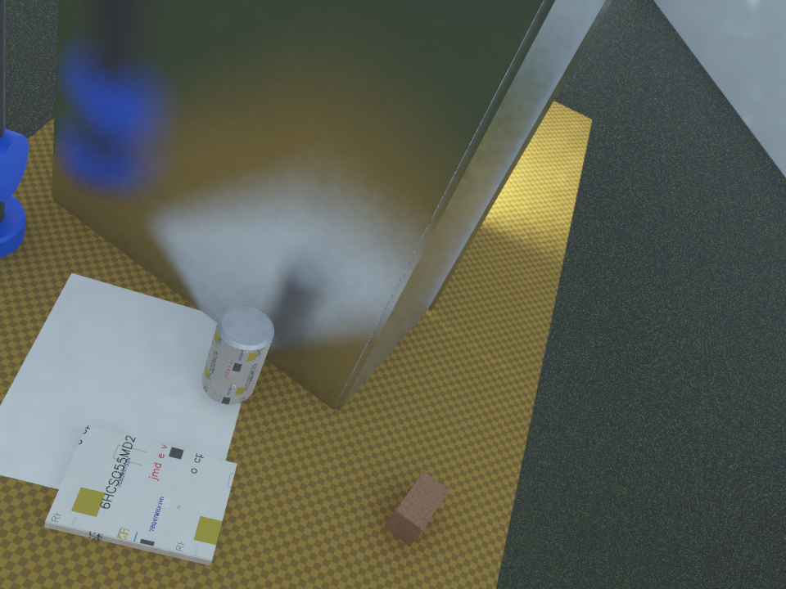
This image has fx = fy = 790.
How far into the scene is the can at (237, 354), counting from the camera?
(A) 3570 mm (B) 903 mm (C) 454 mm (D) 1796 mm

(B) 903 mm

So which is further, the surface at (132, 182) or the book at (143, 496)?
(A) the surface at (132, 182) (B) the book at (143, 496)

(A) the surface at (132, 182)

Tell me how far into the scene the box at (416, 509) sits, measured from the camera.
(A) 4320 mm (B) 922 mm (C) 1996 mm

(B) 922 mm

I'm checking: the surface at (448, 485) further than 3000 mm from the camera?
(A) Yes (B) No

(B) No

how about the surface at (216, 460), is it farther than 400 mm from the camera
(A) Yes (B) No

(A) Yes

